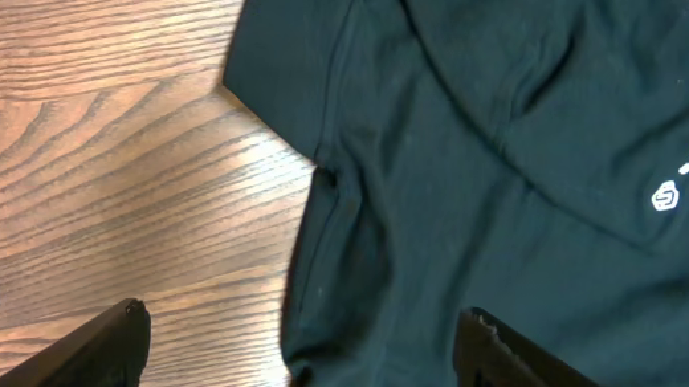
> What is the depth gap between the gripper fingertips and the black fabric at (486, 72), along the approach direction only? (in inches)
7.9in
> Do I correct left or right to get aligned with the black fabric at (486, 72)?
right
